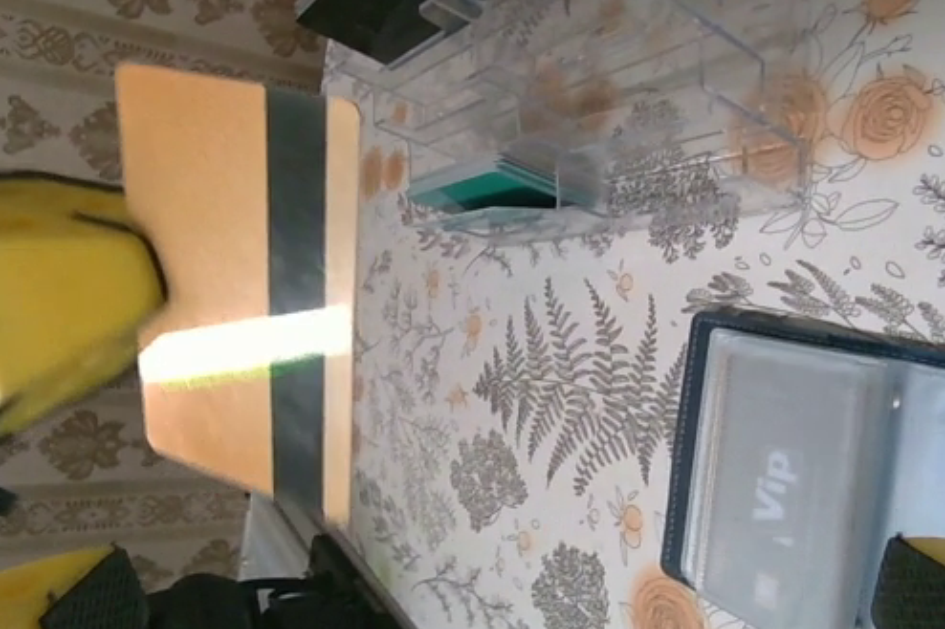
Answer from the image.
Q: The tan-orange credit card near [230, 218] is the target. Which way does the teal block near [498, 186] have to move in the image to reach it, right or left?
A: Left.
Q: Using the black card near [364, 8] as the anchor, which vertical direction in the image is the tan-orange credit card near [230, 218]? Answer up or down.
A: Down.
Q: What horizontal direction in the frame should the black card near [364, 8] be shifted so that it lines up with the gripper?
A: Right.
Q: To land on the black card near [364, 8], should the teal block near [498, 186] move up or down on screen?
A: Up.
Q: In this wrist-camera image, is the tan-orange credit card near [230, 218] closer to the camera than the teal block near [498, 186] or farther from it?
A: Closer.
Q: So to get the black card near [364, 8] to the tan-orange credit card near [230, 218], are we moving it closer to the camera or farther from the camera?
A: Closer.
